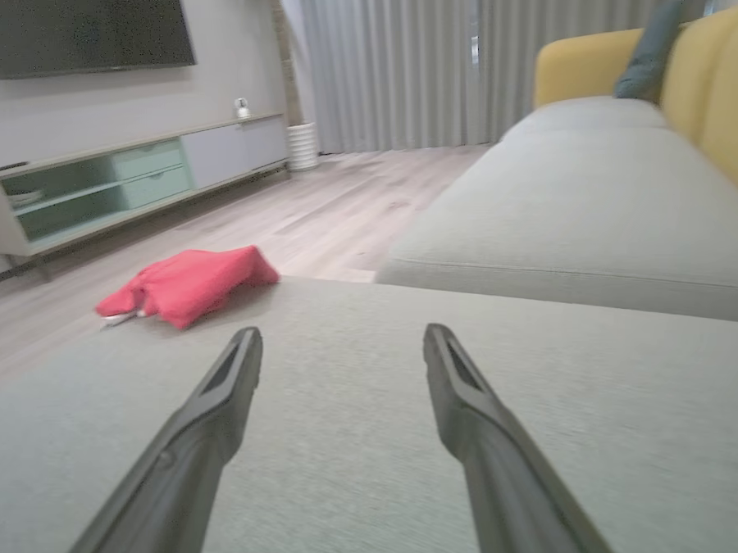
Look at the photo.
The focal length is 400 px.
How much distance separates the camera from point x=227, y=46? A rough figure will do.

3.0m

How much distance separates the camera from point x=548, y=252? A rough figure will do.

0.6m

How much distance separates the camera from point x=480, y=111? A rough figure will do.

3.6m

How much distance separates the camera from point x=126, y=126? A rough figure will do.

2.4m

